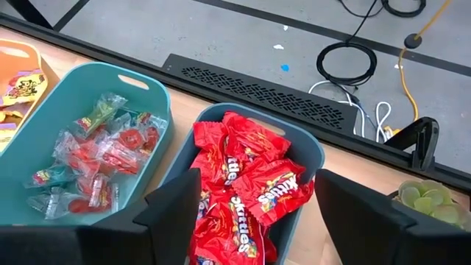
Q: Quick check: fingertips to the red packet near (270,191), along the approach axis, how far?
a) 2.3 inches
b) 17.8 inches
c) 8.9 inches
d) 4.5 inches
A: d)
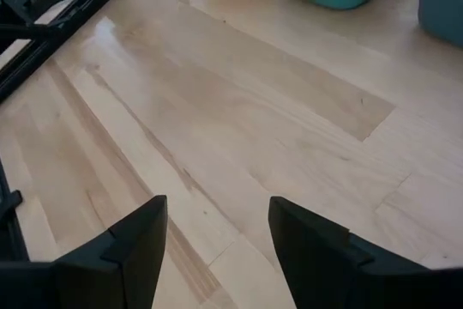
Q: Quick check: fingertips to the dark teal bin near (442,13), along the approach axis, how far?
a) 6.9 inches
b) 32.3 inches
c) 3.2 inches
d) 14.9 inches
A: a)
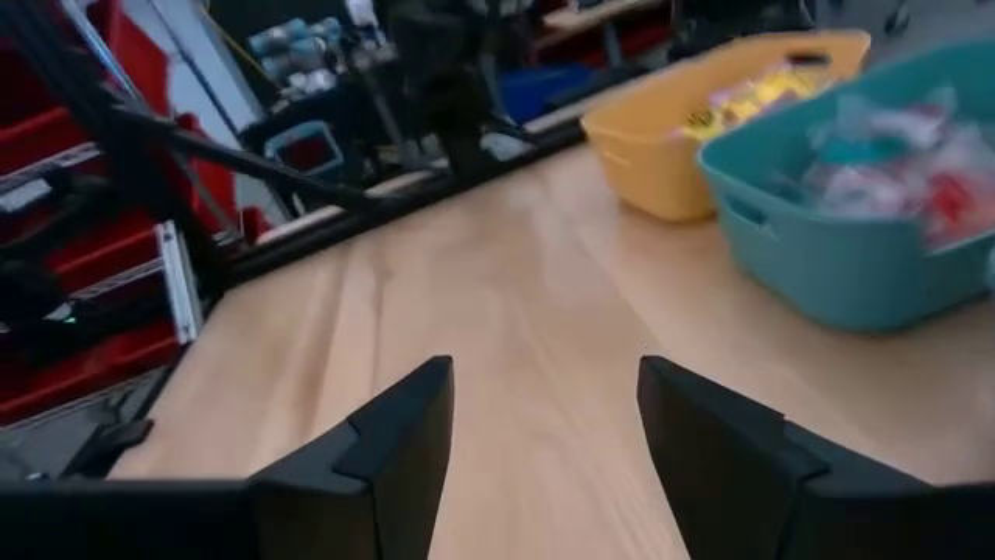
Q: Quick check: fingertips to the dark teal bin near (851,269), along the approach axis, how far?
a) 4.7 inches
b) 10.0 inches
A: a)
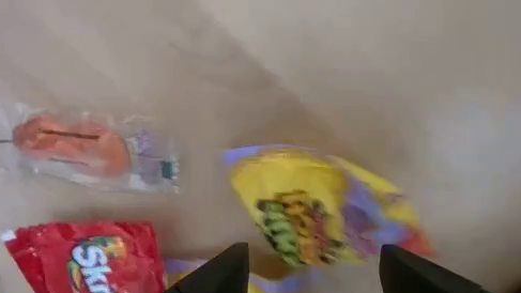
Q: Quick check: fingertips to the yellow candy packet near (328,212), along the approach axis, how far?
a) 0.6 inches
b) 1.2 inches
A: a)
